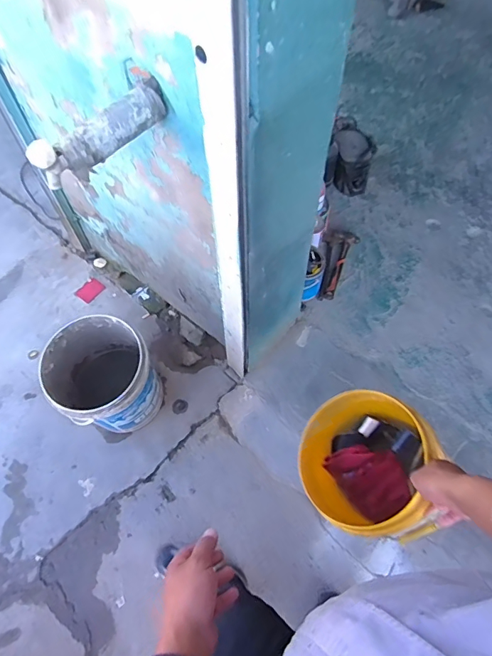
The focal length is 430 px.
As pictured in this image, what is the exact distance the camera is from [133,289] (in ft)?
5.73

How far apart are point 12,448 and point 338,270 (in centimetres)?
136.7

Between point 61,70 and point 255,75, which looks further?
point 61,70

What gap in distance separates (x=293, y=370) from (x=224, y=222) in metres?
0.77

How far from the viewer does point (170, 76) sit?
0.77 meters

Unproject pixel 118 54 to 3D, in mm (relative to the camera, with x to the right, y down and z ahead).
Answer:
(-246, -527, 833)

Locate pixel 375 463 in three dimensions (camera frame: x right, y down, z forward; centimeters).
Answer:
(27.2, 28.4, 90.6)

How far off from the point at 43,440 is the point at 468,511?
1.36 m

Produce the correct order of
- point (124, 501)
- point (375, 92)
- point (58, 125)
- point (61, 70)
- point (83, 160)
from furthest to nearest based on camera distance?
1. point (375, 92)
2. point (124, 501)
3. point (58, 125)
4. point (61, 70)
5. point (83, 160)

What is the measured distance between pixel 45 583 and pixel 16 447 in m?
0.45

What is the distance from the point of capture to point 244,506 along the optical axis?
1385 millimetres

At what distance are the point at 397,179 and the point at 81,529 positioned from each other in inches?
76.14

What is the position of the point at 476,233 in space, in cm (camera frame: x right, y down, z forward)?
(99.4, -40.7, 186.7)

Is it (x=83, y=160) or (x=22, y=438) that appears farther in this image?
(x=22, y=438)

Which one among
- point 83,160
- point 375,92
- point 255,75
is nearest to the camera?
point 255,75

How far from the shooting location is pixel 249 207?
0.86 m

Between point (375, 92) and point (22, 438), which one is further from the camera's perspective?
point (375, 92)

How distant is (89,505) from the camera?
55.60 inches

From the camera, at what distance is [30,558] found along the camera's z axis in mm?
1347

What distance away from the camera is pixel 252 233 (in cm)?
93.1

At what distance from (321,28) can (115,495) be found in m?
1.39

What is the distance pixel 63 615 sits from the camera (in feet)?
4.20

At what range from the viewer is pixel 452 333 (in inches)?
63.33
